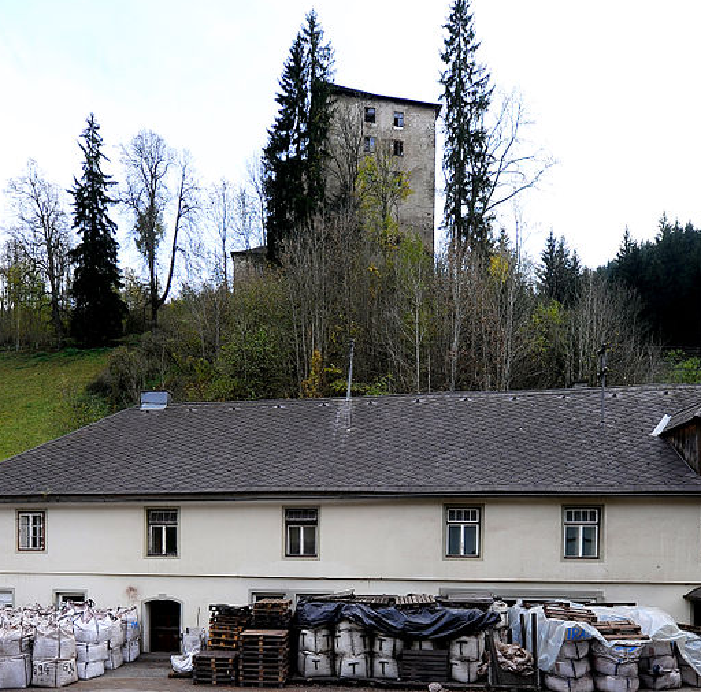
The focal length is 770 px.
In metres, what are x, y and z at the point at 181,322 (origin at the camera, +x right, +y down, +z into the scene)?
(-9.21, -1.31, 41.93)

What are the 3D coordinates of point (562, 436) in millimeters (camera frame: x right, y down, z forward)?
(6002, 2583, 22103)

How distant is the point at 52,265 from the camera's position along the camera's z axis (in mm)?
58458

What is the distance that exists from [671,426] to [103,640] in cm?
1560

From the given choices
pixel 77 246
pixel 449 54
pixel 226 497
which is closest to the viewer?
pixel 226 497

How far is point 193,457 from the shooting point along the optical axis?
23.2 m

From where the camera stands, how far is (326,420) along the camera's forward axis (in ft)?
79.9

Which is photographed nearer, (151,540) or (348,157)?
(151,540)

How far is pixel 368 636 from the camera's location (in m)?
17.3

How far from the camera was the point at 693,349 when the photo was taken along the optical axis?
44792 mm

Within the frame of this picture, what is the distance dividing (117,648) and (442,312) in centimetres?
1982

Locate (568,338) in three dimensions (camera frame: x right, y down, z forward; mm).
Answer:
(9845, -342, 35135)

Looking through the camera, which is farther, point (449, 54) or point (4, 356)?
point (4, 356)

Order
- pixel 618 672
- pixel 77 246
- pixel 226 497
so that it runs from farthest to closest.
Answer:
pixel 77 246, pixel 226 497, pixel 618 672

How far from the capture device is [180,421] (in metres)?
25.6

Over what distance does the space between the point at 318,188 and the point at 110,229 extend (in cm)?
2179

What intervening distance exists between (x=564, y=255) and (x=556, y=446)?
31.0 meters

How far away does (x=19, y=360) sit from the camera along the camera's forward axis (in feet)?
187

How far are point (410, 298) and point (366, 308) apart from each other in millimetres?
2301

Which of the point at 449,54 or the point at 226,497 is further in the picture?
the point at 449,54

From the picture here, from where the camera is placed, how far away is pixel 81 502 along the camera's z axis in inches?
859

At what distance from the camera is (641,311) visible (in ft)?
149

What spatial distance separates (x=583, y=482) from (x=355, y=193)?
2586 cm
